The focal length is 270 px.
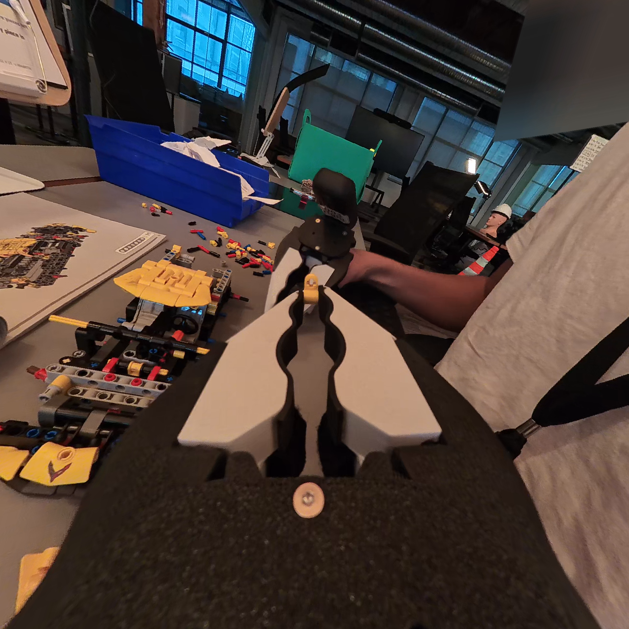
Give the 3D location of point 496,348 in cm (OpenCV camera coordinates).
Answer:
(18.7, 3.4, 27.1)

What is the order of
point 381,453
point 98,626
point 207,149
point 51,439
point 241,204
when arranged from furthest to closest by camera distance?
point 207,149
point 241,204
point 51,439
point 381,453
point 98,626

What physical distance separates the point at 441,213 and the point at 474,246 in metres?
3.384

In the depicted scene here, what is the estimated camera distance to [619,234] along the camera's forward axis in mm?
210

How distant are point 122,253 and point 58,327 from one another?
14.8 cm

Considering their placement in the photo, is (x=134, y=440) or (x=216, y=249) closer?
(x=134, y=440)

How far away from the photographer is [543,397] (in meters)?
0.207

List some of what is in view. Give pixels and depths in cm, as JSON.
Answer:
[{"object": "blue bin", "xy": [170, 170], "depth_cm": 49.0}, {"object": "half-built lego vehicle", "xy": [145, 334], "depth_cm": 19.7}, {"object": "small yellow connector", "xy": [310, 289], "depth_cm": 14.0}, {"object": "instruction booklet", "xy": [67, 252], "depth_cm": 30.5}, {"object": "table", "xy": [185, 217], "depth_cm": 51.0}]

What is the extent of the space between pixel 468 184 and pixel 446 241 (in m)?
2.400

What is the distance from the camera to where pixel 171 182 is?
504mm

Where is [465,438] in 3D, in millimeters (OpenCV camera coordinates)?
(37, 30, 64)

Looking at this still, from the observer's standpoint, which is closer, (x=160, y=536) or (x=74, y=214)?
(x=160, y=536)

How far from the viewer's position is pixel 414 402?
7.3 centimetres

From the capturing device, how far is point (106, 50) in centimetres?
98.9

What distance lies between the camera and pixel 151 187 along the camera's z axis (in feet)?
1.688

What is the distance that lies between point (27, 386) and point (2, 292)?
0.358ft

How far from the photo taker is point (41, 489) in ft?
0.456

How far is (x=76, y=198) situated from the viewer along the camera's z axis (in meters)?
0.422
